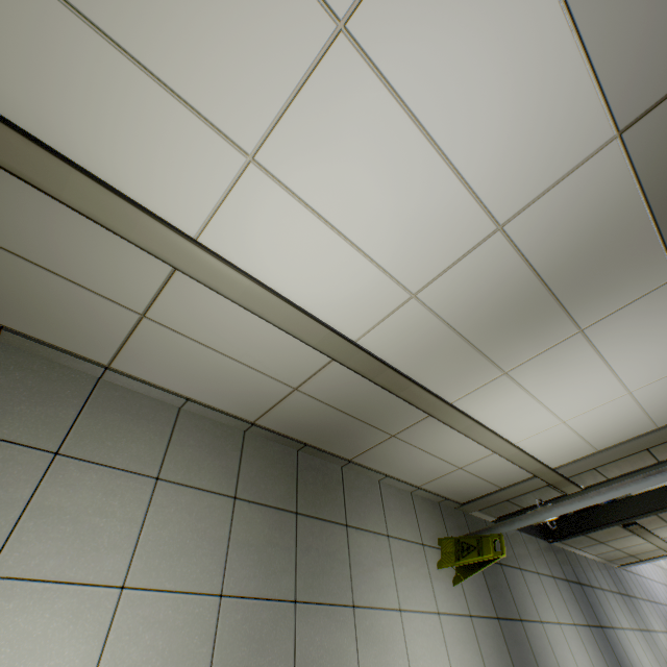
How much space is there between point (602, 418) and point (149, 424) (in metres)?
3.42

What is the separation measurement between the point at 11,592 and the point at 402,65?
7.93 feet

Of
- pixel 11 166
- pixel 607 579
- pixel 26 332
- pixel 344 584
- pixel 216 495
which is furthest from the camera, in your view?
pixel 607 579

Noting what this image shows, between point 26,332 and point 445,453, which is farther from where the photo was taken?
point 445,453

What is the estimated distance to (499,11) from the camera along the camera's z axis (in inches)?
40.4

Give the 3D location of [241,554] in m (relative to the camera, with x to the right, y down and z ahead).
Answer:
(-0.54, 1.31, 1.97)

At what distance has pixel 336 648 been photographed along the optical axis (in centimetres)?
203

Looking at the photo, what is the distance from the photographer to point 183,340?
186 centimetres

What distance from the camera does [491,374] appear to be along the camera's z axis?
226cm

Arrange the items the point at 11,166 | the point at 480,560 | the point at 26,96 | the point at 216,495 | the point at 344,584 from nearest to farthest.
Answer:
the point at 26,96
the point at 11,166
the point at 216,495
the point at 344,584
the point at 480,560

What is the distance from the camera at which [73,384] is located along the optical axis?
1879 mm

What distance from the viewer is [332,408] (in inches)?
94.5

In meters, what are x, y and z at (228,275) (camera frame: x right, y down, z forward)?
(-0.48, -0.27, 1.54)

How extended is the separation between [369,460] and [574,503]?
67.5 inches

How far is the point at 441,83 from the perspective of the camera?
3.75 feet

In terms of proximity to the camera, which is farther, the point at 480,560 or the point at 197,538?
the point at 480,560

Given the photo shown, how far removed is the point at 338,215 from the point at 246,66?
59cm

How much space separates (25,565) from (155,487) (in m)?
0.57

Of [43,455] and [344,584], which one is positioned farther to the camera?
[344,584]

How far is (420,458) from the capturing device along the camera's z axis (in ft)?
9.91

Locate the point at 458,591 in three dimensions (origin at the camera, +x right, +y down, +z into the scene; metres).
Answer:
(1.16, 2.39, 3.09)

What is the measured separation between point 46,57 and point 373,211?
118 centimetres

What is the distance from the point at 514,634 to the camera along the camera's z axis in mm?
3299
